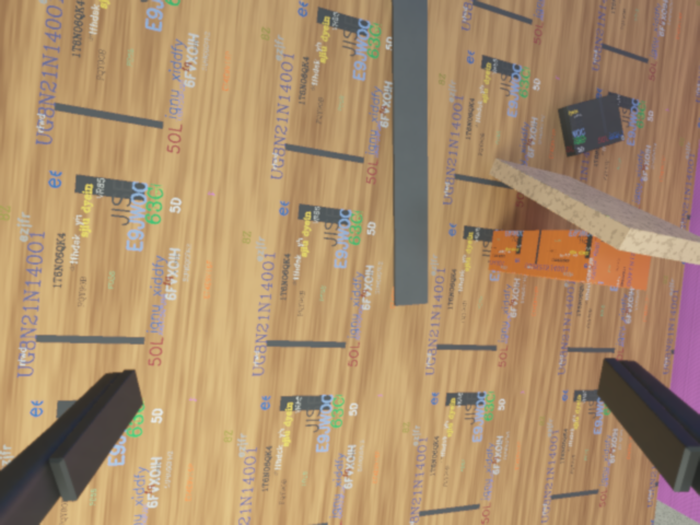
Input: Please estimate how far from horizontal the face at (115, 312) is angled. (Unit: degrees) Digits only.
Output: 0
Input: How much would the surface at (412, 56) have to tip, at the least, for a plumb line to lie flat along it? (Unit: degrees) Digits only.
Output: 90
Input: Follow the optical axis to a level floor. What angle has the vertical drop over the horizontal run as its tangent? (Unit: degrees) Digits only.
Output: 70
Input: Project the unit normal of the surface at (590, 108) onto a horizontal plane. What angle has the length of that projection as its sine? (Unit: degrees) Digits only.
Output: 0
